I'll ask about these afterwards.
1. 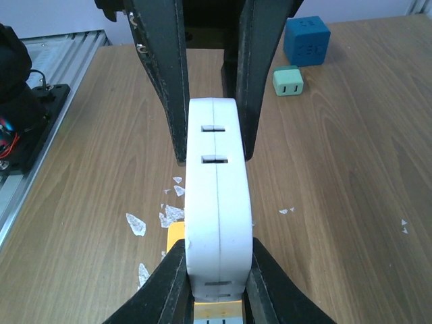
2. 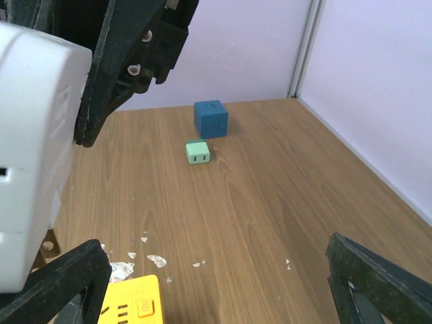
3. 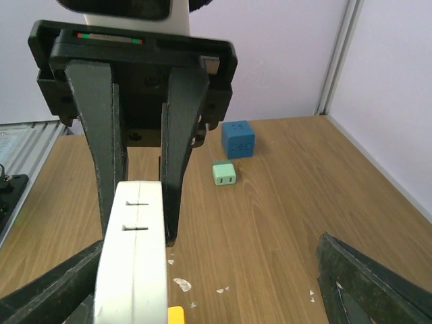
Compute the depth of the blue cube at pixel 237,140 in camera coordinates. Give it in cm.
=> It's about 55.2 centimetres away.
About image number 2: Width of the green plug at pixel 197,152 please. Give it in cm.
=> Around 4.3 centimetres across.
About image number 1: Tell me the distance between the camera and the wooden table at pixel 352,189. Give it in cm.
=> It's roughly 30.5 centimetres from the lens.
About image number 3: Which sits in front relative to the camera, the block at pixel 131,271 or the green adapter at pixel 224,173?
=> The block is in front.
